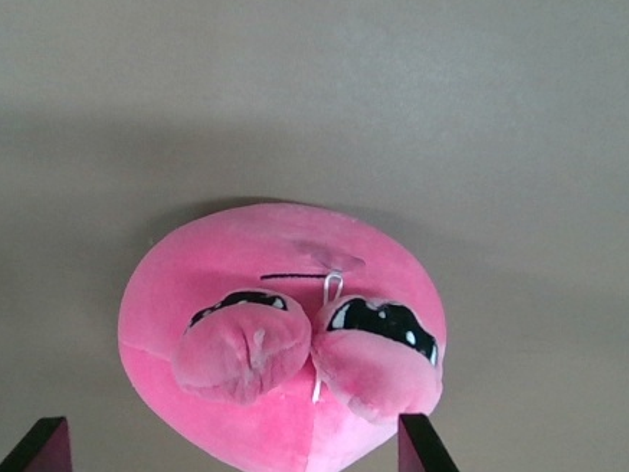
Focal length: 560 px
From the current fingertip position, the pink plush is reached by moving 1.8 cm to the right, 1.0 cm up and 4.2 cm forward.
